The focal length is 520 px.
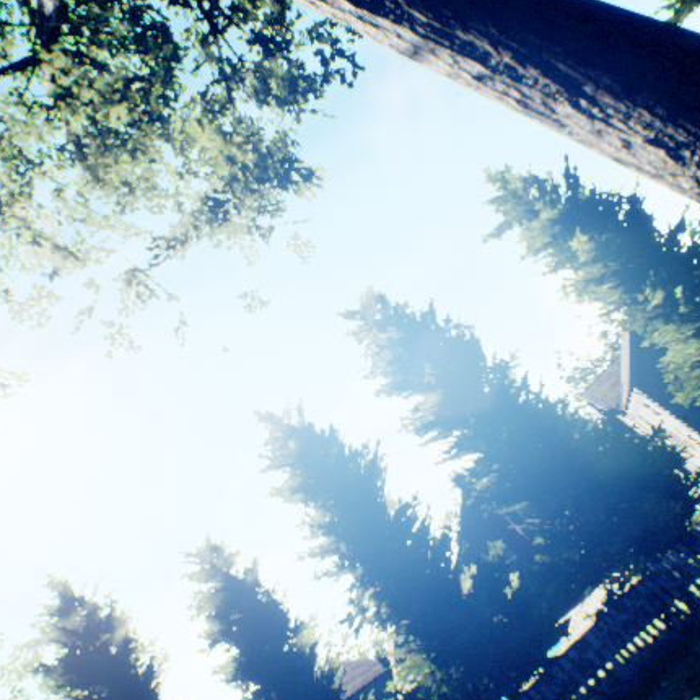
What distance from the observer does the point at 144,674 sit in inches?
634

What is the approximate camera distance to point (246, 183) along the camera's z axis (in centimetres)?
851

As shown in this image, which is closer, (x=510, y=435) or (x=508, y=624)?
(x=510, y=435)

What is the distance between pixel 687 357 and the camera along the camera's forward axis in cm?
1499

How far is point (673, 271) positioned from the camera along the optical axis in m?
14.7

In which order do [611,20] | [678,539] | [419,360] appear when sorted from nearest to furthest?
[611,20], [678,539], [419,360]

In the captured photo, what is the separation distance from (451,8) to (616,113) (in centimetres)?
105

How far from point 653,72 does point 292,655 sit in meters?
16.3

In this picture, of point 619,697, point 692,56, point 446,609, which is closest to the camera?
point 692,56

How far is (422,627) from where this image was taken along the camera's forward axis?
44.3 ft

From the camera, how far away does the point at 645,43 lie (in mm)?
2372

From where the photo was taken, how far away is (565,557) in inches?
508

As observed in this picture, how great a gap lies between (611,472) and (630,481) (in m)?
0.92

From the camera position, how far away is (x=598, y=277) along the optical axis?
1598 centimetres

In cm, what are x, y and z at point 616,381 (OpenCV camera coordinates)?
(2456, 314, 4815)

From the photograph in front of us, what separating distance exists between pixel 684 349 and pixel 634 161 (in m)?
14.9

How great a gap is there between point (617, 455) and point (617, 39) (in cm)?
1183

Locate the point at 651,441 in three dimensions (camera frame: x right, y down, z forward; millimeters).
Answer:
(7679, 2392, 13165)

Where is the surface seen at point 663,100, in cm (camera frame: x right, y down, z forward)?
(132, -104, 229)

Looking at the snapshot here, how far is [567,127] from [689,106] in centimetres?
53

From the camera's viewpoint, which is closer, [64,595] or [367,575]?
[367,575]

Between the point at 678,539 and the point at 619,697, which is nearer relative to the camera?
the point at 619,697

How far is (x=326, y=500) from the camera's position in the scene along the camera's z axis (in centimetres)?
1658
